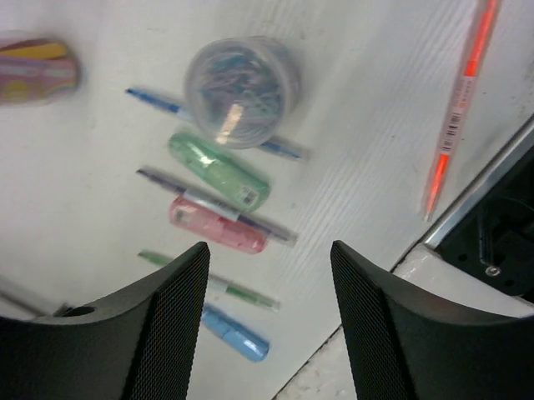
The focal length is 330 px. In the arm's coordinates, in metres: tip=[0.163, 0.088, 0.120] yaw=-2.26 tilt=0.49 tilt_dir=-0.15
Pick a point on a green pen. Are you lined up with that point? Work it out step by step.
Green pen: at (218, 283)
Spot straight below the gripper: (311, 165)
Gap right in the image ≈ -0.085 m
Gap up in the image ≈ -0.128 m
Image right, in the arm's axes = (cos(yaw), sin(yaw)) = (cos(-2.26), sin(-2.26)) = (-0.636, -0.772)
Image up, in the arm's axes = (-sin(yaw), cos(yaw)) = (0.772, -0.636)
Move = gap right × image right + gap up × image up = -0.085 × (-0.636, -0.772) + (-0.128) × (0.772, -0.636) = (-0.045, 0.147) m
Target = tip + move = (0.163, 0.088) + (-0.045, 0.147) = (0.118, 0.235) m
Length of the move = √((-0.045)² + 0.147²) = 0.154 m
Lined up (within 0.02 m)? 0.154 ≥ 0.02, so no
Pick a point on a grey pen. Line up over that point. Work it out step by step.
Grey pen: at (163, 179)
Spot straight below the gripper: (311, 165)
Gap right in the image ≈ -0.124 m
Gap up in the image ≈ -0.021 m
Image right, in the arm's axes = (cos(yaw), sin(yaw)) = (cos(-2.26), sin(-2.26)) = (-0.636, -0.772)
Image up, in the arm's axes = (-sin(yaw), cos(yaw)) = (0.772, -0.636)
Move = gap right × image right + gap up × image up = -0.124 × (-0.636, -0.772) + (-0.021) × (0.772, -0.636) = (0.063, 0.109) m
Target = tip + move = (0.163, 0.088) + (0.063, 0.109) = (0.226, 0.197) m
Length of the move = √(0.063² + 0.109²) = 0.126 m
Lined up already (within 0.02 m)? 0.126 ≥ 0.02, so no
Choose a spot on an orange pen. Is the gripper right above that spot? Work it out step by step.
Orange pen: at (464, 89)
Spot straight below the gripper: (311, 165)
Gap right in the image ≈ 0.092 m
Gap up in the image ≈ 0.056 m
Image right, in the arm's axes = (cos(yaw), sin(yaw)) = (cos(-2.26), sin(-2.26)) = (-0.636, -0.772)
Image up, in the arm's axes = (-sin(yaw), cos(yaw)) = (0.772, -0.636)
Move = gap right × image right + gap up × image up = 0.092 × (-0.636, -0.772) + 0.056 × (0.772, -0.636) = (-0.015, -0.107) m
Target = tip + move = (0.163, 0.088) + (-0.015, -0.107) = (0.148, -0.019) m
Length of the move = √((-0.015)² + (-0.107)²) = 0.108 m
Lined up (within 0.02 m)? 0.108 ≥ 0.02, so no
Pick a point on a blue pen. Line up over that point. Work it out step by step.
Blue pen: at (242, 339)
Spot straight below the gripper: (311, 165)
Gap right in the image ≈ -0.060 m
Gap up in the image ≈ -0.188 m
Image right, in the arm's axes = (cos(yaw), sin(yaw)) = (cos(-2.26), sin(-2.26)) = (-0.636, -0.772)
Image up, in the arm's axes = (-sin(yaw), cos(yaw)) = (0.772, -0.636)
Move = gap right × image right + gap up × image up = -0.060 × (-0.636, -0.772) + (-0.188) × (0.772, -0.636) = (-0.107, 0.166) m
Target = tip + move = (0.163, 0.088) + (-0.107, 0.166) = (0.056, 0.254) m
Length of the move = √((-0.107)² + 0.166²) = 0.197 m
Lined up already (within 0.02 m)? 0.197 ≥ 0.02, so no
